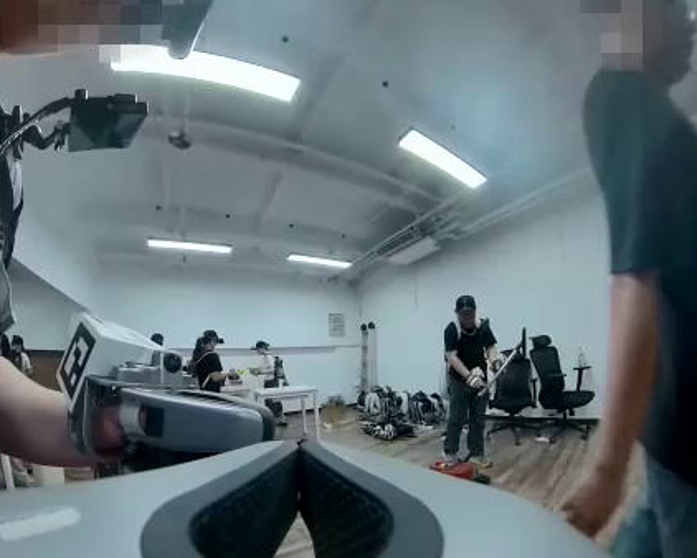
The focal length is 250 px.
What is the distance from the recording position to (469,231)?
142.28 inches

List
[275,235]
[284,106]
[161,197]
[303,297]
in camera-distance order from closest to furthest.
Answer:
[284,106] → [161,197] → [275,235] → [303,297]

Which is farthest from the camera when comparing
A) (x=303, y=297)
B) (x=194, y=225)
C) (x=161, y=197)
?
(x=303, y=297)

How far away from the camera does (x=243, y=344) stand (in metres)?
4.28

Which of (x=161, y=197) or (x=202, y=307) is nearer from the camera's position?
(x=161, y=197)

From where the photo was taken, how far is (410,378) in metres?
4.52

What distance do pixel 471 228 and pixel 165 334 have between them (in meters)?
5.11

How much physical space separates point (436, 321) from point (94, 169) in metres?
5.45

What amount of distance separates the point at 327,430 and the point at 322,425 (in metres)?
0.36

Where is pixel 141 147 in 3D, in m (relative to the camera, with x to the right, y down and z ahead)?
(-2.157, -1.554, 2.080)

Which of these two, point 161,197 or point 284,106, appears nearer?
point 284,106

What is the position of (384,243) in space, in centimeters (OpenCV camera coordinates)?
(57.2, -57.3, 411.5)

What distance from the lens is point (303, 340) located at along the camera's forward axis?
500.0 centimetres

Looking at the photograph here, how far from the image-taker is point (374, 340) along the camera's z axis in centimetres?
550.7

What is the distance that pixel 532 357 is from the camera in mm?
2600

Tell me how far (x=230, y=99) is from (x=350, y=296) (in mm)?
4674

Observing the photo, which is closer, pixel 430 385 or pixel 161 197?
pixel 161 197

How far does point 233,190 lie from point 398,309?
367.8cm

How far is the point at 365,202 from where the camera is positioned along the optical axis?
394.0cm

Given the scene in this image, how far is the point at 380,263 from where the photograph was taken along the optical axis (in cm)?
568.1

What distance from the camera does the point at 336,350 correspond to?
5.41m

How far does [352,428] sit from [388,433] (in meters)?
0.81

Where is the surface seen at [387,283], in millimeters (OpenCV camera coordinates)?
(835, 80, 5459)
